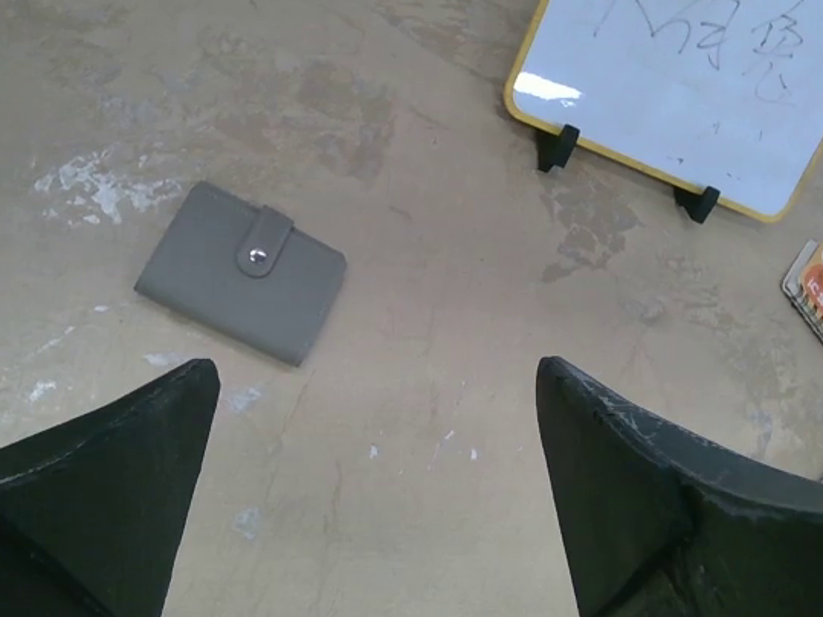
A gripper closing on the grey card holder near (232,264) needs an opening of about 104 millimeters.
